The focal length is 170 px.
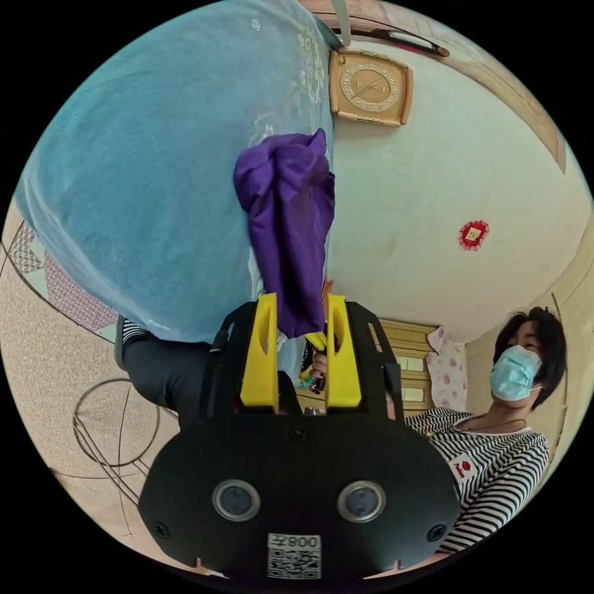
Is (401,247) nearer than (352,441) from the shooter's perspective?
No

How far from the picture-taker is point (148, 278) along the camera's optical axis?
9.7 cm

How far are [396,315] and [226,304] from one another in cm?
275.1

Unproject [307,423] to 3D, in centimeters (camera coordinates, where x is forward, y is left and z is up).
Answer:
(5.0, -0.2, -4.1)

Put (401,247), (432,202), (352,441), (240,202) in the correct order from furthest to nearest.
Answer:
(401,247), (432,202), (240,202), (352,441)

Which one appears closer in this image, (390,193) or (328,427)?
(328,427)

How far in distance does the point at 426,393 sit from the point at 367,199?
2.660 metres

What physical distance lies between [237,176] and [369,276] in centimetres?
191.0

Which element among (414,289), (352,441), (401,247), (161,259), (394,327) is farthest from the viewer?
(394,327)

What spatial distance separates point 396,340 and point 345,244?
68.13 inches

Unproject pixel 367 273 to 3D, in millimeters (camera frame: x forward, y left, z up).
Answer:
(1817, -743, 322)

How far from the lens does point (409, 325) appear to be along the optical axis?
8.032ft

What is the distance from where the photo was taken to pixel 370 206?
1153mm

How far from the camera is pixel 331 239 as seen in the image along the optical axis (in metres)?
1.540

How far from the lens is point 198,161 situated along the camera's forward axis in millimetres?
96

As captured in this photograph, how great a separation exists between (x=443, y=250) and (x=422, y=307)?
3.523 ft

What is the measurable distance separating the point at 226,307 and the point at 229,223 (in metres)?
0.096

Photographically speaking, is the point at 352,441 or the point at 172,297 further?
the point at 172,297

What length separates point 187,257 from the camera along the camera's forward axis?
120 millimetres

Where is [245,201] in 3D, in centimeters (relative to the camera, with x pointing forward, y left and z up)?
(16.9, 6.0, 11.2)

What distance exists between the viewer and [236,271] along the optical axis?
19.7cm

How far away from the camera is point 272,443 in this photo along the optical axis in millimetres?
44

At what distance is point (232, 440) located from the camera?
1.72 inches
